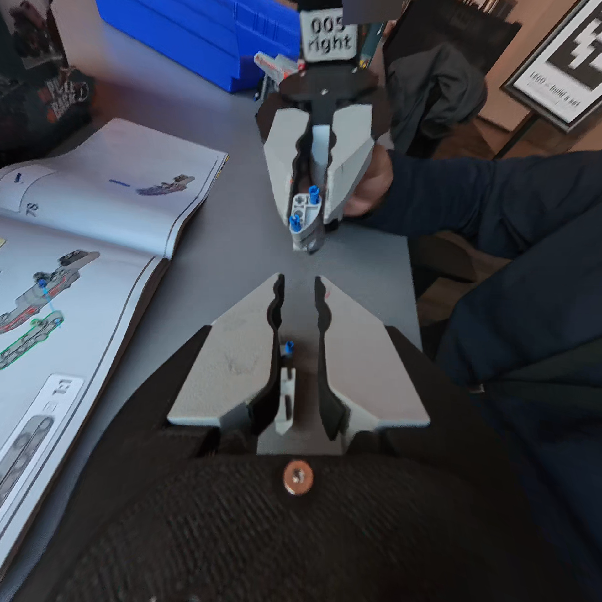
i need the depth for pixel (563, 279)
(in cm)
23.5 centimeters
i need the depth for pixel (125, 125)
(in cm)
29.0 centimeters
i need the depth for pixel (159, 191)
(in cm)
24.1 centimeters
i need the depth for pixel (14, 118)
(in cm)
19.4 centimeters
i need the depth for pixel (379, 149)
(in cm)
22.1 centimeters
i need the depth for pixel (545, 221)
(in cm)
29.1 centimeters
